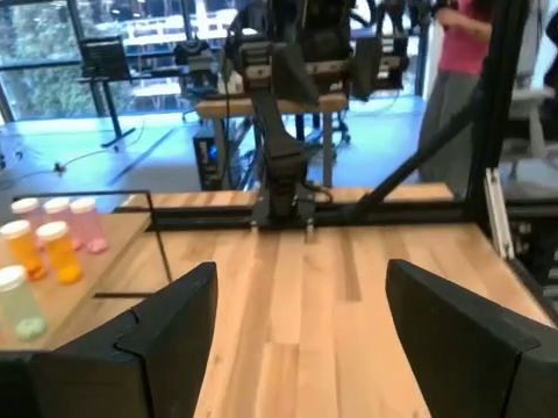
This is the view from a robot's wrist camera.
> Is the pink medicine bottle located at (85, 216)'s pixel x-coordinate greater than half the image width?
no
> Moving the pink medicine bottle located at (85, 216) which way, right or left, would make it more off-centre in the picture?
left
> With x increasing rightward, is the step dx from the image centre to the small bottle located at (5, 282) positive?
no
